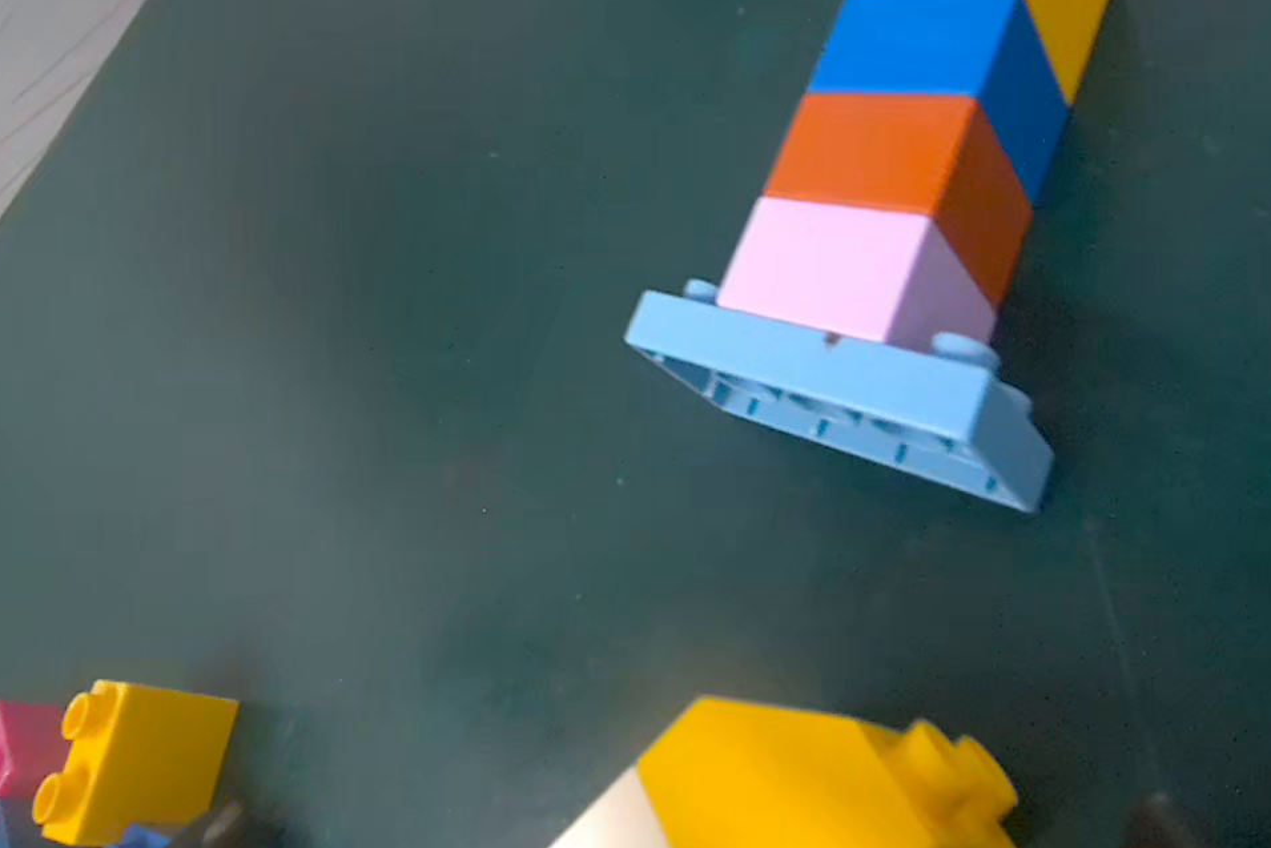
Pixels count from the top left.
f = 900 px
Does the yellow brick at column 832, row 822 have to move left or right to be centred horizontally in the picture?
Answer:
left
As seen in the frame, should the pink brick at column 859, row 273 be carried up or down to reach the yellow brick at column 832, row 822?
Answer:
down
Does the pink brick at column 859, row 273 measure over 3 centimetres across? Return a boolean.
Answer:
false
